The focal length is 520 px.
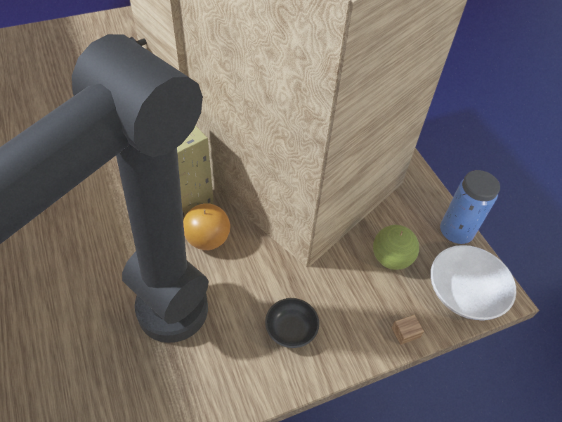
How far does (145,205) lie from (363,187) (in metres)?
0.406

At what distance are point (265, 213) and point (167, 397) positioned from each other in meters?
0.332

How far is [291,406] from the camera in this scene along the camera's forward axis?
76.4cm

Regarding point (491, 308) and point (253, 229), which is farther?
point (253, 229)

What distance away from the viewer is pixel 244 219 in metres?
0.966

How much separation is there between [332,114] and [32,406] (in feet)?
1.918

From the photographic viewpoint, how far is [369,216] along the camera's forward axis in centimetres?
98.2

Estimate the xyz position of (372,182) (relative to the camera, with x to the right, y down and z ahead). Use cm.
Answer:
(15.6, -4.8, 89.4)

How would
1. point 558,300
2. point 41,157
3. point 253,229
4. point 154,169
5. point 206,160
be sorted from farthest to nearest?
point 558,300 > point 253,229 > point 206,160 > point 154,169 > point 41,157

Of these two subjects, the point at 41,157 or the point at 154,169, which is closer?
the point at 41,157

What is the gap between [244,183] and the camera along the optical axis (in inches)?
35.38

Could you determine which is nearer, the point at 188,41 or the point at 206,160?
the point at 188,41

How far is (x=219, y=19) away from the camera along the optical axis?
68.3 centimetres

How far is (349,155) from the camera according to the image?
745 mm

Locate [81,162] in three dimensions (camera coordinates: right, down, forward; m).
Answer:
(-0.177, -0.043, 0.467)

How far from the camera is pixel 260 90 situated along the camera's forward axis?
0.707 m

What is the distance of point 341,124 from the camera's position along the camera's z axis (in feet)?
2.174

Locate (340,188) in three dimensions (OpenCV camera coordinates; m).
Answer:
(0.090, -0.035, 0.795)

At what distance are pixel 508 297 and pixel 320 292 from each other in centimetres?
30.8

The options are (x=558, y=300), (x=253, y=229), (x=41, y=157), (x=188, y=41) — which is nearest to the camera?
(x=41, y=157)

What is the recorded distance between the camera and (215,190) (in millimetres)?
1002

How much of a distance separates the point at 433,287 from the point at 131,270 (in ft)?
1.564

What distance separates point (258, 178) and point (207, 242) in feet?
0.450
